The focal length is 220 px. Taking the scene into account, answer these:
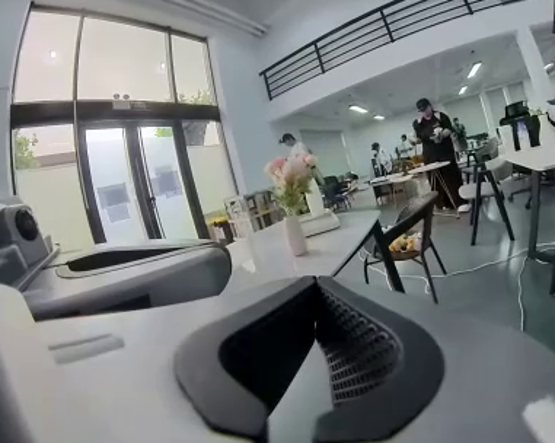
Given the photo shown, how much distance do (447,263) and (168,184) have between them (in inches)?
154.88

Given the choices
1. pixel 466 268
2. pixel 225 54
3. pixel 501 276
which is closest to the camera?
pixel 501 276

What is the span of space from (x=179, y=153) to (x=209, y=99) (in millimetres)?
1416

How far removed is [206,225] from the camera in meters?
4.052

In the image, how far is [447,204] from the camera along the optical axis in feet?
7.901

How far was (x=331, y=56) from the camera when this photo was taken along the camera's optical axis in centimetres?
352.1

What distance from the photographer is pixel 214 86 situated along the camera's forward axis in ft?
13.461

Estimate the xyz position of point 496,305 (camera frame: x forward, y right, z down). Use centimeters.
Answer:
(86.2, 116.5, 54.6)

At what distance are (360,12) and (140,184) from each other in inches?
196.03

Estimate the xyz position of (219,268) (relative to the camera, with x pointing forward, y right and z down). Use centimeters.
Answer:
(12.2, -3.1, 2.6)

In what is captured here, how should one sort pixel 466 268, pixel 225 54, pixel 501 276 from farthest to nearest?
1. pixel 225 54
2. pixel 466 268
3. pixel 501 276

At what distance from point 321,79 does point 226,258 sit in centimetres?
472.5

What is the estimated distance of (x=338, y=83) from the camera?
3580 mm

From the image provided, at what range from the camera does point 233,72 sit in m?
4.164

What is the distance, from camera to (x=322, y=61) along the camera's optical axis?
366.5cm

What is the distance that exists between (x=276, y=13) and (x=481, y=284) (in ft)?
20.512

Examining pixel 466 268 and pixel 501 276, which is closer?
pixel 501 276

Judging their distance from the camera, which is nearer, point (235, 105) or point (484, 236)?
point (484, 236)

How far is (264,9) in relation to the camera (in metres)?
3.838

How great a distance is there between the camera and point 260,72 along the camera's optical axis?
4647 mm

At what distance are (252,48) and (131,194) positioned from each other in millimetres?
4350

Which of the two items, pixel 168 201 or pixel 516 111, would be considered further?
pixel 168 201

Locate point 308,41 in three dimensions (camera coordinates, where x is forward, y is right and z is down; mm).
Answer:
(3670, 516, -3798)
